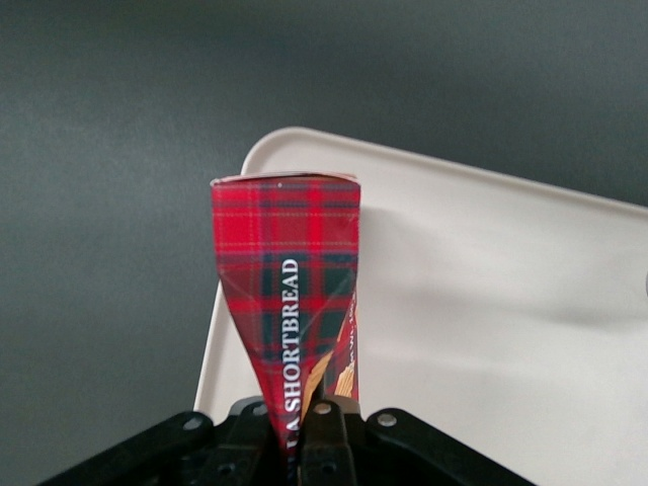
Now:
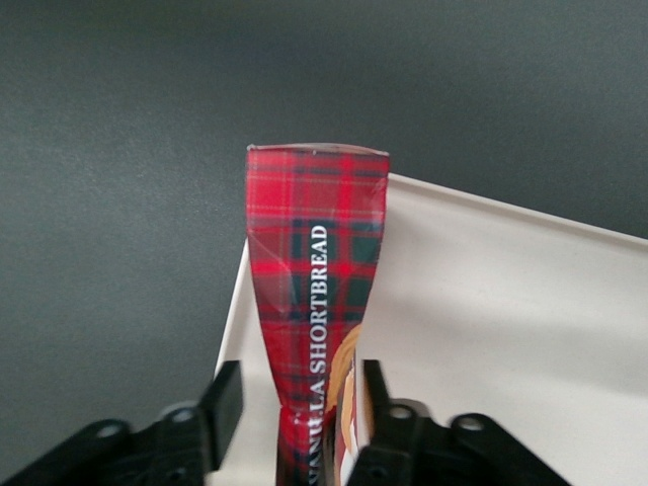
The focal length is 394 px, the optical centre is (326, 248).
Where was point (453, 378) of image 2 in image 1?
[412, 312]
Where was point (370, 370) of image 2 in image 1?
on the gripper
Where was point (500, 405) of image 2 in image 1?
[452, 334]
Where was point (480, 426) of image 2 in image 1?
on the gripper
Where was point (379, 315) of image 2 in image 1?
hidden
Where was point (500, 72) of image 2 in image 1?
[450, 50]
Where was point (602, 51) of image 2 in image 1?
[540, 28]
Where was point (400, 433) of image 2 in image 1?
on the gripper
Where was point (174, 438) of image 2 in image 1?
on the gripper
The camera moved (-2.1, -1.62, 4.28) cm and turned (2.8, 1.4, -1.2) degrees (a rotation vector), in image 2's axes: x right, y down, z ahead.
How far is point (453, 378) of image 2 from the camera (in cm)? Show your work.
Match in image 1: (412, 312)
Lens distortion: small
Without the rotation = (412, 312) rotated by (-2.8, -1.4, 1.2) degrees = (401, 333)
Disparity in x = 401 − 453 = -52 px
Pixels from centre = 401 − 326 = 75 px
Depth = (focal length × move right − pixels from centre × move ahead) / disparity = (394 × (-2.1) − 75 × 4.28) / (-52) = (-827.4 − 321) / (-52) = -1148.4 / (-52) = 22.1 cm
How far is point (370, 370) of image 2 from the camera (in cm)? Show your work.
Match in image 1: it moves with the camera, so can't triangulate
Depth by eye ≈ 14.3 cm
